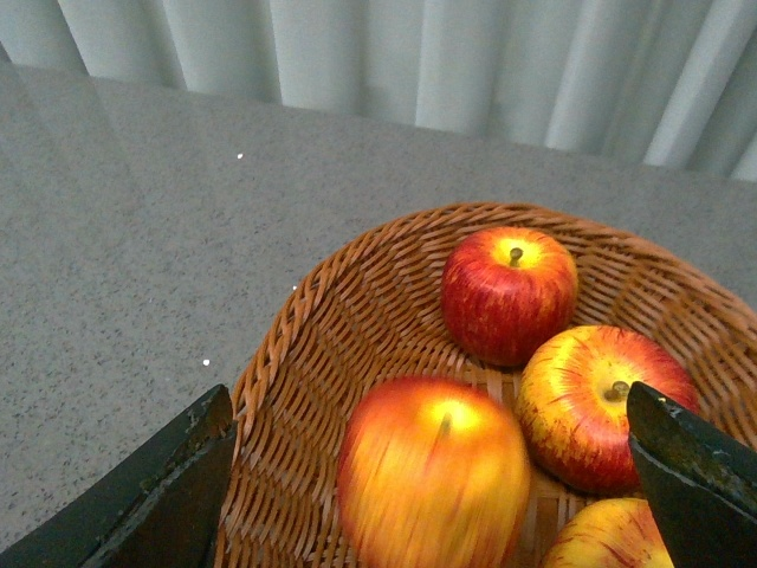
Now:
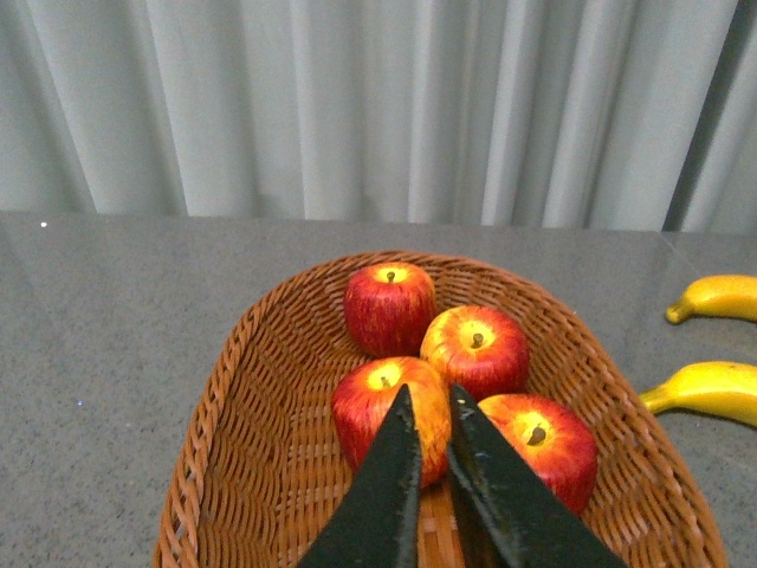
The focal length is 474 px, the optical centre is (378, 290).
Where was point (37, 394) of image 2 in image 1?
[82, 316]
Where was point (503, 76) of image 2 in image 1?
out of view
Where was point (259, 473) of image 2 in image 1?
[292, 511]
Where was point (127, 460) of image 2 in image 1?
[155, 429]
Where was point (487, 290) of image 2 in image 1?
[654, 290]
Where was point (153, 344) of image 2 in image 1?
[212, 274]
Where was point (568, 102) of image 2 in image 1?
out of view
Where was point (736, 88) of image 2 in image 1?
out of view
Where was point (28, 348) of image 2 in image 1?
[86, 254]
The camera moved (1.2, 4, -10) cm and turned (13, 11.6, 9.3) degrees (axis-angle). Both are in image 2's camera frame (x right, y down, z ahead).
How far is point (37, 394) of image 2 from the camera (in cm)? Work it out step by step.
In image 1: (82, 316)
Lens distortion: small
Corrected for the turn = (82, 316) rotated by (-13, -11.6, -9.3) degrees = (-76, 511)
Parallax in y = 511 - 394 = 117 px
Pixels from centre = 511 - 290 = 221 px
Depth = (focal length × move down - pixels from centre × move ahead) / parallax = (474 × 4 - 221 × (-10)) / 117 = (1896 - (-2210)) / 117 = 4106 / 117 = 35.1 cm
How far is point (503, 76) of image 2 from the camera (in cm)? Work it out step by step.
In image 1: out of view, so can't triangulate
Estimated depth ≈ 54.4 cm
